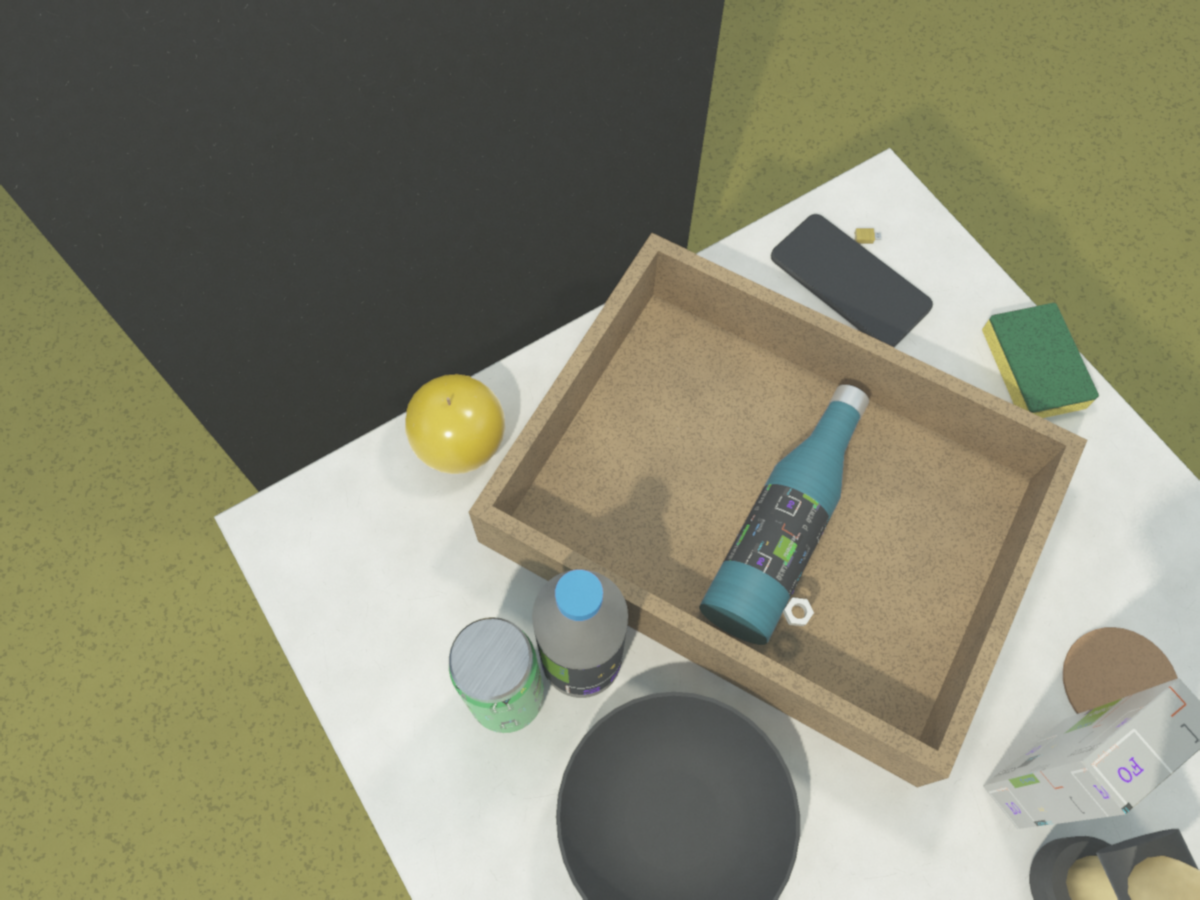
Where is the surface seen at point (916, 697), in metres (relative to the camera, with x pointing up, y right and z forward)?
(-0.197, 0.252, 0.807)

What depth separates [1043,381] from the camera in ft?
2.935

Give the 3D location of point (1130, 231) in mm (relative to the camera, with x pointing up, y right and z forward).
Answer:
(434, 1054, 2017)

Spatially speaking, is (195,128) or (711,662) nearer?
(711,662)

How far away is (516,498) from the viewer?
851 millimetres

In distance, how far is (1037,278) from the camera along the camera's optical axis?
1.972 m

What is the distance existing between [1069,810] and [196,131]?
2.894ft

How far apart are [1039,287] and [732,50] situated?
2.690 feet

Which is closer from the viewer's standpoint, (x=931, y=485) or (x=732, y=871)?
(x=732, y=871)

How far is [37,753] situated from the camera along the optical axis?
1.605 metres

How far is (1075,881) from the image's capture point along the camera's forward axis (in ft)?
2.334

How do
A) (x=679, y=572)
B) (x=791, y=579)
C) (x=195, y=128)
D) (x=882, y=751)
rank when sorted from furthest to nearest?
1. (x=195, y=128)
2. (x=679, y=572)
3. (x=791, y=579)
4. (x=882, y=751)

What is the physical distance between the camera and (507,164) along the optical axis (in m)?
1.192

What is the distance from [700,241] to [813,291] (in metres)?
1.078

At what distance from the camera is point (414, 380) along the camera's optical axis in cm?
148.0

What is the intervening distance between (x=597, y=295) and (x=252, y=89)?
2.469ft

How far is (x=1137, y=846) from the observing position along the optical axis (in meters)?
0.631
